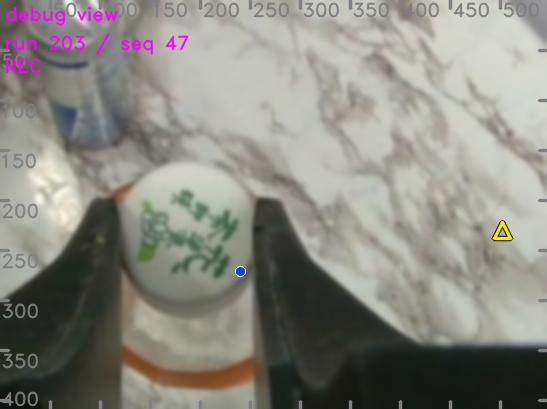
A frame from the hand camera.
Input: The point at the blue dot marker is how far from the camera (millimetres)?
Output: 136 millimeters
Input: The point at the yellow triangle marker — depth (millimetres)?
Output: 510 millimeters
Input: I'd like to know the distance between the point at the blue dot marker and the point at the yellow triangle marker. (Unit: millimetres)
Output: 407 millimeters
